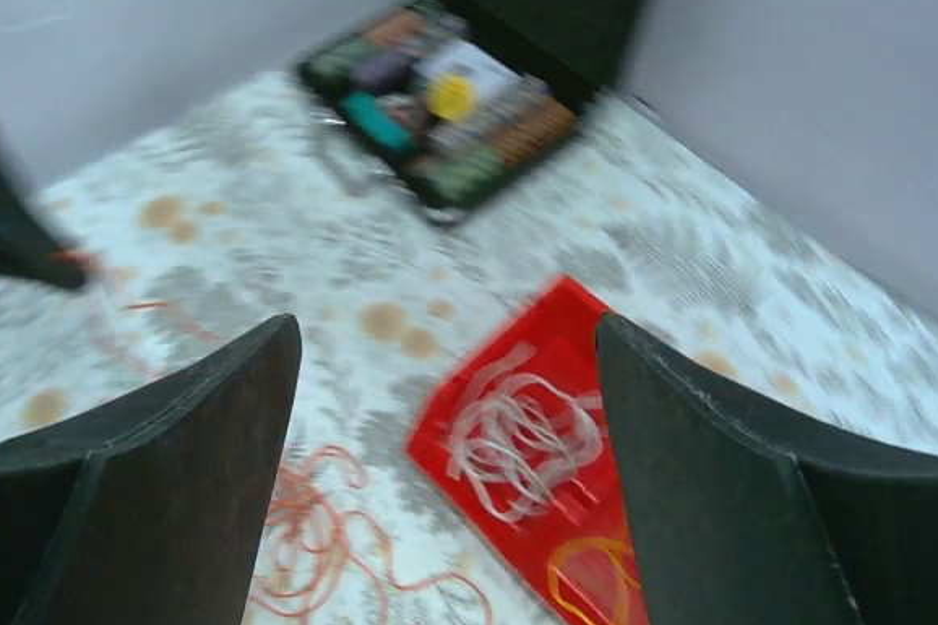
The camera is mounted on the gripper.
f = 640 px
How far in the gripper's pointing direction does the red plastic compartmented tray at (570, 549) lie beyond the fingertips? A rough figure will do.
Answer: around 4 cm
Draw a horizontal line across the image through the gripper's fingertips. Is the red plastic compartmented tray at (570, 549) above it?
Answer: no
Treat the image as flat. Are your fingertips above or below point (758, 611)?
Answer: above
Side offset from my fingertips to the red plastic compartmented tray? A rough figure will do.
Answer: 8 cm to the right
